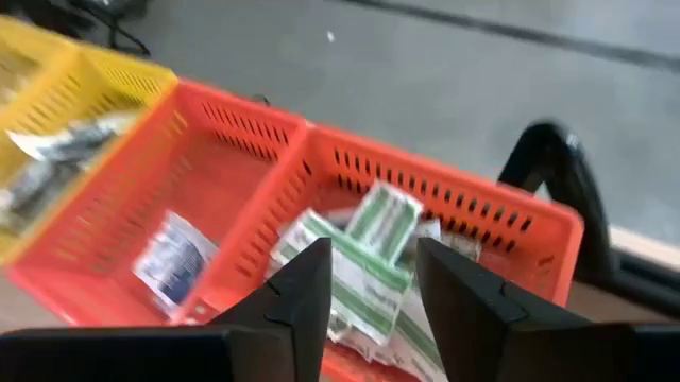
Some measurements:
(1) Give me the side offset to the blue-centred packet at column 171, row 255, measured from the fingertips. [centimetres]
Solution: left by 12.2 cm
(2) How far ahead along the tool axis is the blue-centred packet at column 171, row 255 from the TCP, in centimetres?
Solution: 9.4 cm
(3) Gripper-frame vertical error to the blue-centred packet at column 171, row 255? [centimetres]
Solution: down by 5.9 cm
